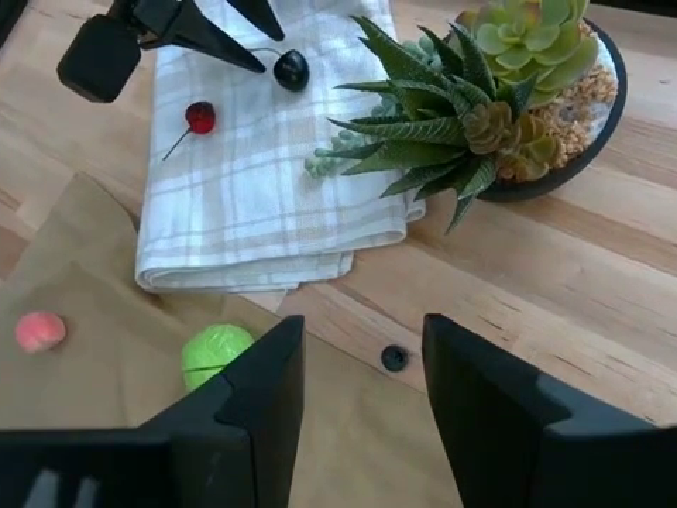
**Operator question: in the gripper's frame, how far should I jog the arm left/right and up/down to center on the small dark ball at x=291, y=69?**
Left 3.3 centimetres, up 6.4 centimetres

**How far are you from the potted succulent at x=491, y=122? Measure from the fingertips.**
About 11.8 centimetres

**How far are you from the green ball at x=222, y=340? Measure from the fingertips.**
About 19.0 centimetres

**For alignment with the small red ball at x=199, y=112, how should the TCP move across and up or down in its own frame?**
Left 10.2 centimetres, up 3.6 centimetres

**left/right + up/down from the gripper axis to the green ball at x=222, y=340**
Left 7.3 centimetres, down 9.2 centimetres

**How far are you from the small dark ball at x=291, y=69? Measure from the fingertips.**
About 24.7 centimetres

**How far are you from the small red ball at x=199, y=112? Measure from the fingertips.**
About 27.9 centimetres

